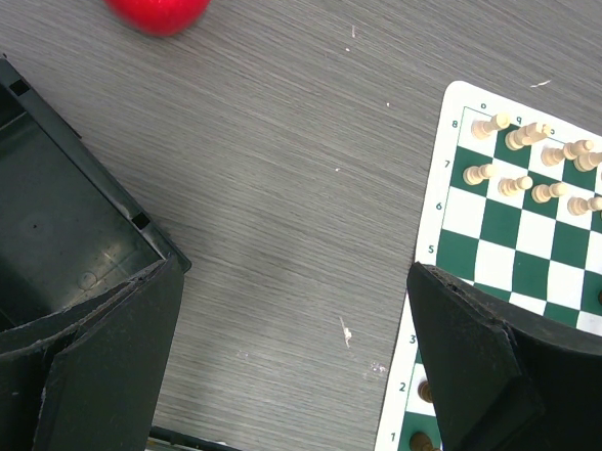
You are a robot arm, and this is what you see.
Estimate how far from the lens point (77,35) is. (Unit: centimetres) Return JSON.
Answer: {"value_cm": 28.1}
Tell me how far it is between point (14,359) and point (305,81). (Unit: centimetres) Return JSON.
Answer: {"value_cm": 28.9}
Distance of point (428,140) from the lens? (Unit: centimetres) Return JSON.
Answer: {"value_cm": 33.3}
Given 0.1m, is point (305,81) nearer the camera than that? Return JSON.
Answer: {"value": false}
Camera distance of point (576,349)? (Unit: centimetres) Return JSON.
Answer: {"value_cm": 6.6}
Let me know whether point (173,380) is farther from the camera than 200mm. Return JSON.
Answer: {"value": true}
